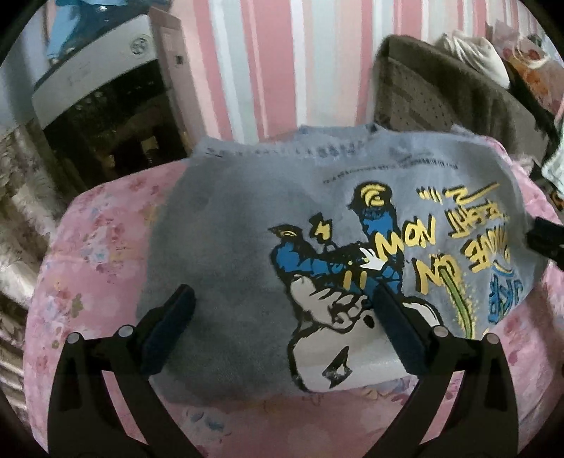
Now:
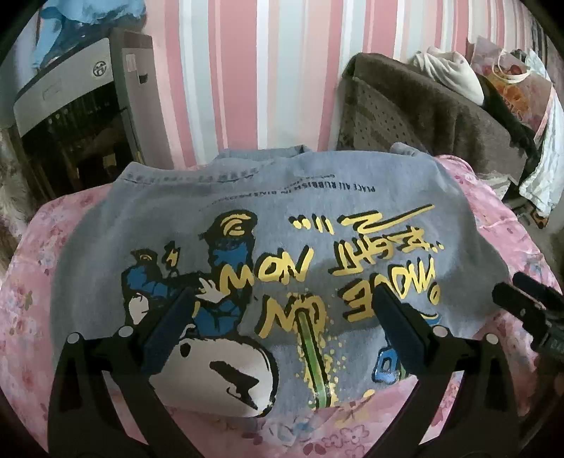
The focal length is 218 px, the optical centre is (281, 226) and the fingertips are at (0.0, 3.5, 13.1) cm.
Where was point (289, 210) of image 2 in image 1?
[415, 182]
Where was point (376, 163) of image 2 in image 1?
[454, 145]
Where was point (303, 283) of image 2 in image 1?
[435, 245]
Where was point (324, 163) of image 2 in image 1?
[419, 142]
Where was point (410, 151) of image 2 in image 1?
[469, 134]
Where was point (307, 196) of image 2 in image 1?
[422, 170]
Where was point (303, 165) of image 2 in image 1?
[404, 143]
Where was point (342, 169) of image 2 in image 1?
[433, 149]
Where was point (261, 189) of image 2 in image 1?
[375, 163]
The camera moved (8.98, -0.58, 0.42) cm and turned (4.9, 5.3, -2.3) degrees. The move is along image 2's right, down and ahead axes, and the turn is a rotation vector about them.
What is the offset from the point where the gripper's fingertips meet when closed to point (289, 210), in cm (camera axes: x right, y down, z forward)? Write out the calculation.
Same point in image 1: (415, 182)
Lens distortion: too large to triangulate
Depth ≈ 15.8 cm
Right of the camera = (x − centre x) × depth ÷ focal length = (289 − 281) × 15.8 ÷ 218 = 0.6 cm
Down from the camera = (y − centre y) × depth ÷ focal length = (210 − 226) × 15.8 ÷ 218 = -1.2 cm
From the fingertips = (right, down, depth) − fingertips = (0.6, -1.2, 15.8) − (0.0, 3.5, 13.1) = (0.6, -4.7, 2.7) cm
Would the fingertips close on that exact spot? no
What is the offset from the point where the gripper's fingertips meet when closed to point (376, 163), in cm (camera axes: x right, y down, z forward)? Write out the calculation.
Same point in image 1: (454, 145)
Lens distortion: too large to triangulate
Depth ≈ 19.3 cm
Right of the camera ≈ 9.3 cm
Down from the camera ≈ -6.1 cm
From the fingertips = (right, down, depth) − fingertips = (9.3, -6.1, 19.3) − (0.0, 3.5, 13.1) = (9.3, -9.6, 6.2) cm
Would the fingertips close on that exact spot? no
